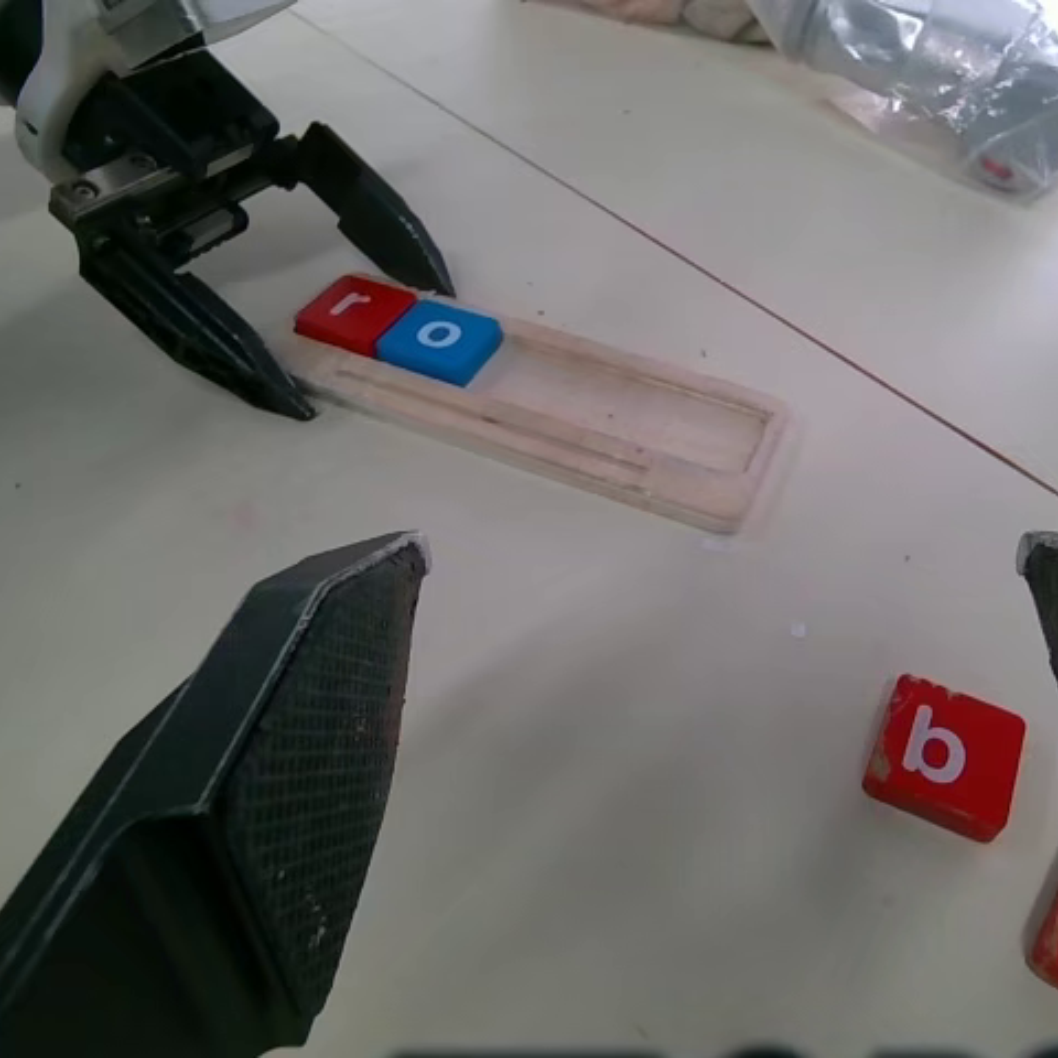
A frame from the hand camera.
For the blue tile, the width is 31 mm.
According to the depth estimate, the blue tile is 268 mm from the camera.
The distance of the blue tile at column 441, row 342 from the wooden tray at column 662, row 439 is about 75 mm.
